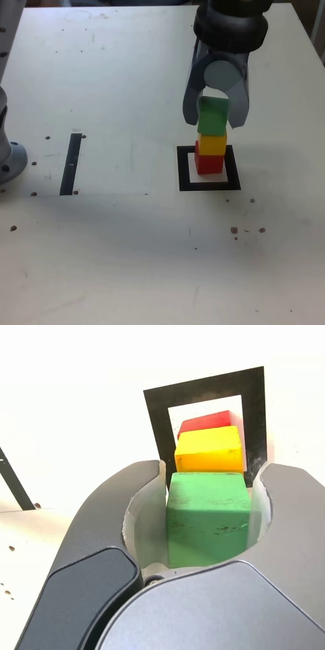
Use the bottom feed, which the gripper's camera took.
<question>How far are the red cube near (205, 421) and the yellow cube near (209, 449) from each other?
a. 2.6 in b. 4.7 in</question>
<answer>a</answer>
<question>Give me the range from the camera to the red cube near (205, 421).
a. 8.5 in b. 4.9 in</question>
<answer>a</answer>
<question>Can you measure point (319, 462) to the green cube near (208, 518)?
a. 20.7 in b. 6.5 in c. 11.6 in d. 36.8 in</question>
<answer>b</answer>
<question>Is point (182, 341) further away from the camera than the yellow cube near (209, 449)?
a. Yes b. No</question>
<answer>a</answer>
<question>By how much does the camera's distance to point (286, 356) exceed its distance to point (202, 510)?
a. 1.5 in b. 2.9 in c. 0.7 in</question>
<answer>b</answer>
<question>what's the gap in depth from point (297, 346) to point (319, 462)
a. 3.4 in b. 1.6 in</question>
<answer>b</answer>
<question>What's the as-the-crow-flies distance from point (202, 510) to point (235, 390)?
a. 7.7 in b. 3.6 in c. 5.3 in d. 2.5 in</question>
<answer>c</answer>
